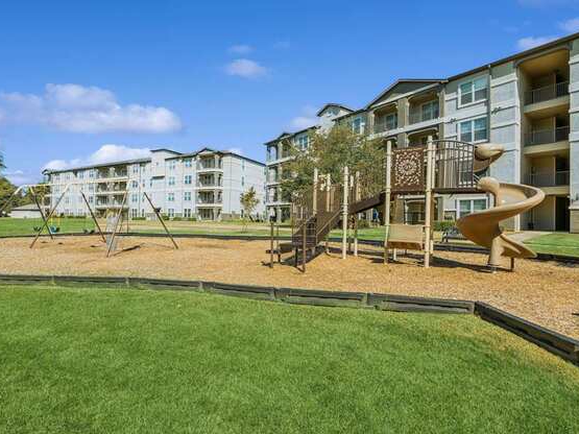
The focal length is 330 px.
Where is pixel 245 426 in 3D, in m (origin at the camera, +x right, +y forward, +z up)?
(-0.39, 2.90, -1.83)

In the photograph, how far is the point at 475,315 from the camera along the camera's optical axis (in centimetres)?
591

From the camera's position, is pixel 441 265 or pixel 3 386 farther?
pixel 441 265

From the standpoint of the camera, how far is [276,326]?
17.1 ft

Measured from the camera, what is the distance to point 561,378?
3.75 m

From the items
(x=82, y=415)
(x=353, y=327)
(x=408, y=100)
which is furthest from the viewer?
(x=408, y=100)

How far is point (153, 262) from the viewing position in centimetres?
1164

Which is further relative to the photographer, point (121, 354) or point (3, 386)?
point (121, 354)

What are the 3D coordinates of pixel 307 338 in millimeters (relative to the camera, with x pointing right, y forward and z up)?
(249, 4783, -1748)

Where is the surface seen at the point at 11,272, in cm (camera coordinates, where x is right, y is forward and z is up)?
(-788, 917, -158)

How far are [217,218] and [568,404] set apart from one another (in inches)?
2636

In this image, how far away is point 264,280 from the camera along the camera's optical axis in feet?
28.4

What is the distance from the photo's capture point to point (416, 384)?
3614 mm

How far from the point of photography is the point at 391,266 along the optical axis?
36.5 feet

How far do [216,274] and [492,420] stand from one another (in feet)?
24.3

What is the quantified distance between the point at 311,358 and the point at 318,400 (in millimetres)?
876

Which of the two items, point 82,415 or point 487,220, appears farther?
point 487,220

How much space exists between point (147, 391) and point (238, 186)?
68.2 m

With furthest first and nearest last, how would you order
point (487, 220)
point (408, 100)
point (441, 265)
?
point (408, 100) > point (441, 265) > point (487, 220)

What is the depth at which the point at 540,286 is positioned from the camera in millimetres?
8264

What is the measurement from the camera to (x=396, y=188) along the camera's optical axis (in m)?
11.7

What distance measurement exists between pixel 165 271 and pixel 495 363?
8.45 meters

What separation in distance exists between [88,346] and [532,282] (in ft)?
32.6
